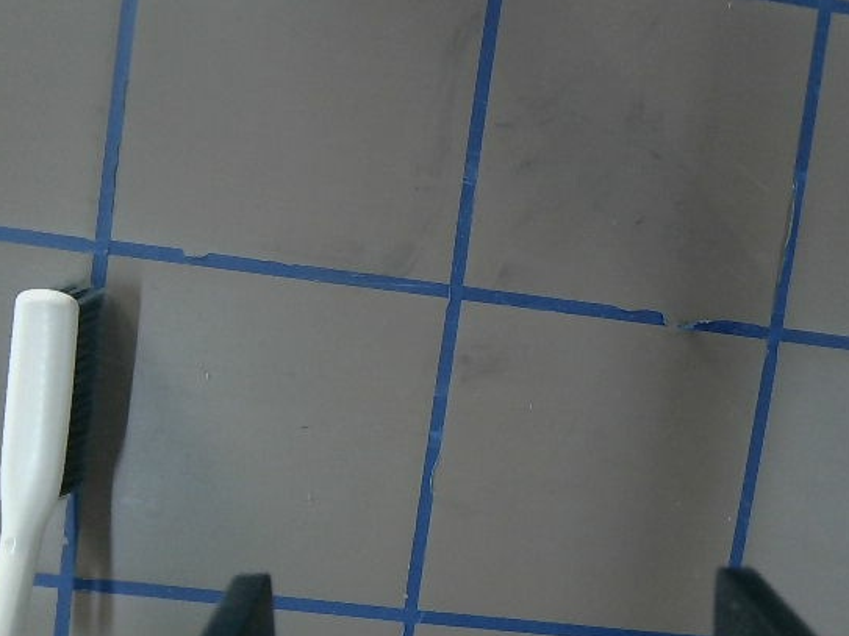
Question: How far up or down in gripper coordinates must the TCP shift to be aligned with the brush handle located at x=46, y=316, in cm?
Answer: Go 3.7 cm up.

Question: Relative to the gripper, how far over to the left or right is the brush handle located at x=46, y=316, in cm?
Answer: About 25.1 cm to the left.

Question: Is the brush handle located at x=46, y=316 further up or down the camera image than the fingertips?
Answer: The brush handle located at x=46, y=316 is further up in the camera image.

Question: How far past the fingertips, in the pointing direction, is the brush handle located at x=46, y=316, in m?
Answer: 0.285 m or so.

